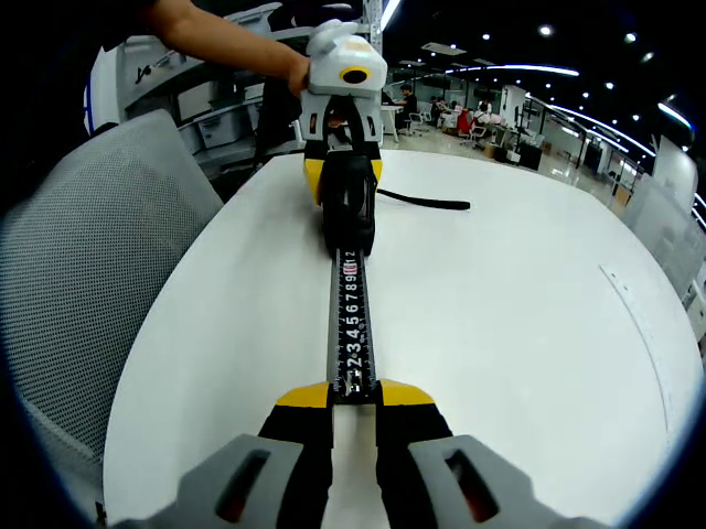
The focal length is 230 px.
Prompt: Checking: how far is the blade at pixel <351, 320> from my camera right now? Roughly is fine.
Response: Somewhere near 15 cm.

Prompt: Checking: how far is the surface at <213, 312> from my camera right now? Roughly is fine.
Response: Somewhere near 17 cm.

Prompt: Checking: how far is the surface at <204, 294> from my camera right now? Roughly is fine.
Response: Somewhere near 18 cm.

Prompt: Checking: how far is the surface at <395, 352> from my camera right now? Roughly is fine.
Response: Somewhere near 15 cm.

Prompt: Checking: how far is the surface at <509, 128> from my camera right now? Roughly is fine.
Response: Somewhere near 342 cm.

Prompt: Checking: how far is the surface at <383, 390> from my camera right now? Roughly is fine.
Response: Somewhere near 9 cm.

